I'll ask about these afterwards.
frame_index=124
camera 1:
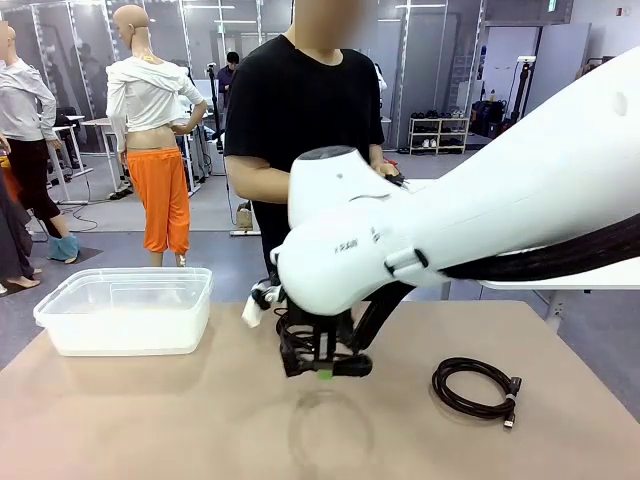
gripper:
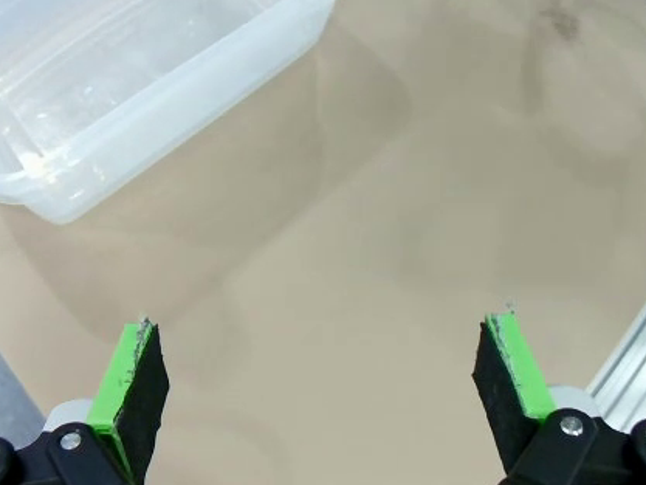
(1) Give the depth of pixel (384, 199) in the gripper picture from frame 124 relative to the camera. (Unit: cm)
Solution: 45.1 centimeters
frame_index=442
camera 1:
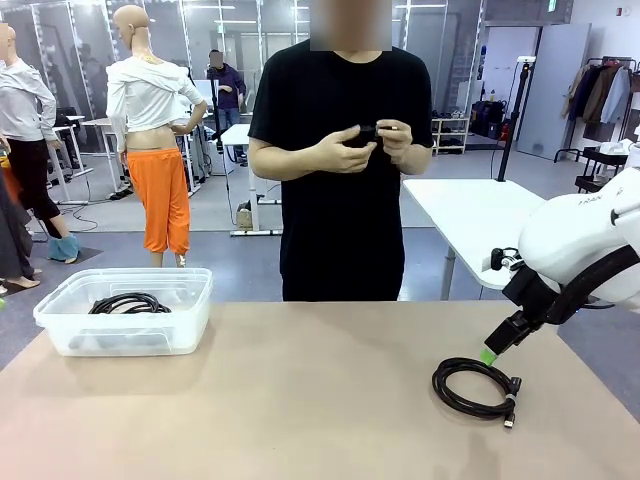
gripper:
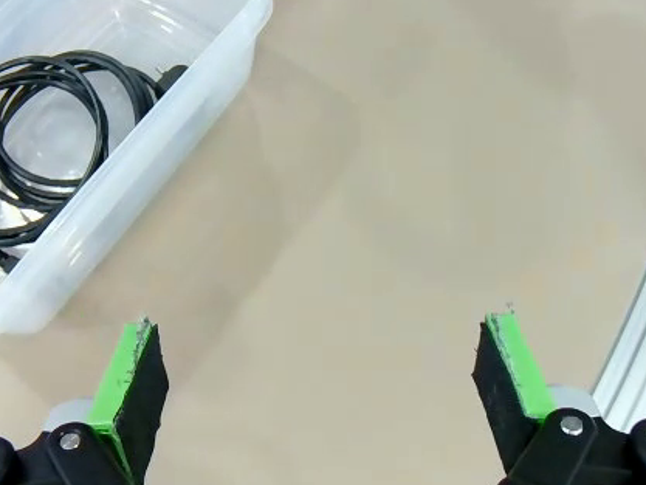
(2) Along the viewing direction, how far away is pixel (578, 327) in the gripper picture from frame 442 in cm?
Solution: 42.1 centimeters
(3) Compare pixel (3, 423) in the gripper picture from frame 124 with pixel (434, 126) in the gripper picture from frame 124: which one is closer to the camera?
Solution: pixel (434, 126) in the gripper picture from frame 124
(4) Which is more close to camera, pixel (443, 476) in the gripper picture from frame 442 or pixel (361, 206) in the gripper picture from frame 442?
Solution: pixel (443, 476) in the gripper picture from frame 442
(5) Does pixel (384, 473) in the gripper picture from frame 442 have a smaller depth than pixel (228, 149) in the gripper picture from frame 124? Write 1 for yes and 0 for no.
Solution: 1
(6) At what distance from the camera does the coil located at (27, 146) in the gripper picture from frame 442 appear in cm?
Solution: 42.4 centimeters
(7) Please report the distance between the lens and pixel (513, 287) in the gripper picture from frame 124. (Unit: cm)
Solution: 44.1 centimeters
